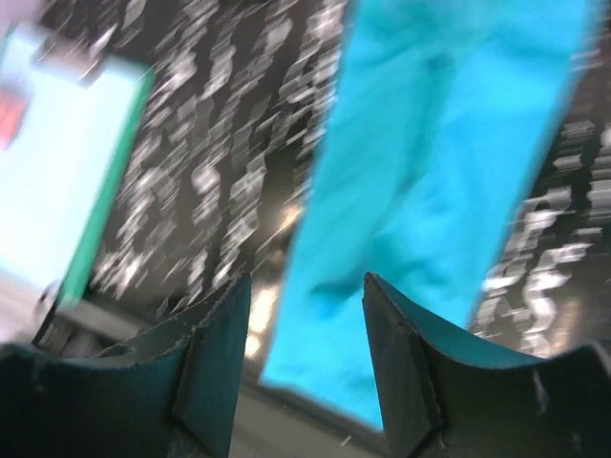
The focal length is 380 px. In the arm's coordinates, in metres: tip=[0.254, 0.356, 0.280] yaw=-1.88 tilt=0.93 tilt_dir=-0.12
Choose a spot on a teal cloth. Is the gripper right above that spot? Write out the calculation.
Teal cloth: at (456, 86)
Where the gripper would land: (368, 258)
Offset right in the image ~ 0.094 m
Offset up in the image ~ 0.177 m
Image right, in the arm's axes = (cos(yaw), sin(yaw)) = (cos(-1.88), sin(-1.88)) = (-0.304, -0.953)
Image up, in the arm's axes = (-sin(yaw), cos(yaw)) = (0.953, -0.304)
Move = offset right * image right + offset up * image up = 0.094 * (-0.304, -0.953) + 0.177 * (0.953, -0.304) = (0.140, -0.143) m
New position = tip + move = (0.254, 0.356) + (0.140, -0.143) = (0.394, 0.213) m
Length of the move = sqrt(0.140**2 + (-0.143)**2) = 0.200 m
Lined up (within 0.02 m)? 0.200 >= 0.02, so no
